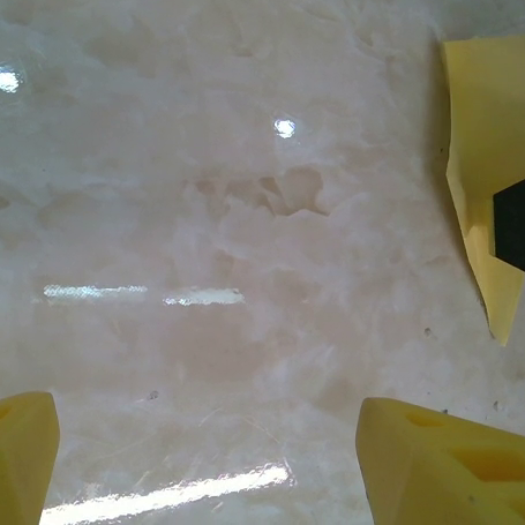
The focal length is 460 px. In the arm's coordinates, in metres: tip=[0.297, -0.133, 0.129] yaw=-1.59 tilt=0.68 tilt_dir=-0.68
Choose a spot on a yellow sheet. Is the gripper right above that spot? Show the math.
Yellow sheet: at (510, 81)
Going straight down, the gripper lands at: (89, 346)
Offset right in the picture ≈ 0.256 m
Offset up in the picture ≈ 0.157 m
Picture right, in the arm's axes = (cos(yaw), sin(yaw)) = (cos(-1.59), sin(-1.59)) = (-0.019, -1.000)
Picture up, in the arm's axes = (-sin(yaw), cos(yaw)) = (1.000, -0.019)
Move = offset right × picture right + offset up × picture up = 0.256 × (-0.019, -1.000) + 0.157 × (1.000, -0.019) = (0.152, -0.259) m
Target = tip + move = (0.297, -0.133) + (0.152, -0.259) = (0.449, -0.392) m
Length of the move = √(0.152² + (-0.259)²) = 0.300 m
Lined up (within 0.02 m)? 0.300 ≥ 0.02, so no
